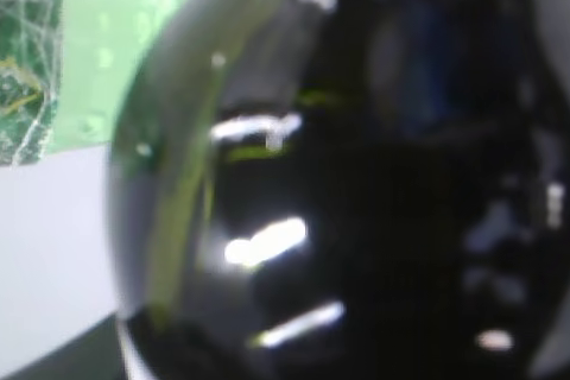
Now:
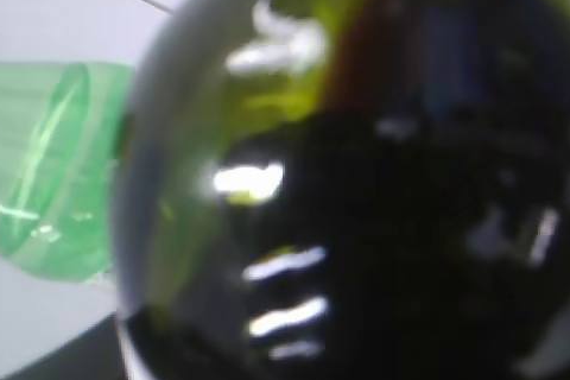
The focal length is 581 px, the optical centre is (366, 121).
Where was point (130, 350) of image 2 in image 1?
on the gripper
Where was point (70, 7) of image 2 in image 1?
out of view
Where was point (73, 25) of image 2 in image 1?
out of view
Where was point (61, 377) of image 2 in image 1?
on the gripper
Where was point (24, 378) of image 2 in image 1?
on the gripper
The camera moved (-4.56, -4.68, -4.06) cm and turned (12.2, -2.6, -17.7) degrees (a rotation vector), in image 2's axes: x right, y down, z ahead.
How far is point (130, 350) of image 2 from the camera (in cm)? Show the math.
Same point in image 1: it moves with the camera, so can't triangulate
Depth by eye ≈ 7.7 cm
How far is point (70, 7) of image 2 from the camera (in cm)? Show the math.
Same point in image 1: out of view, so can't triangulate
Depth by eye ≈ 36.4 cm
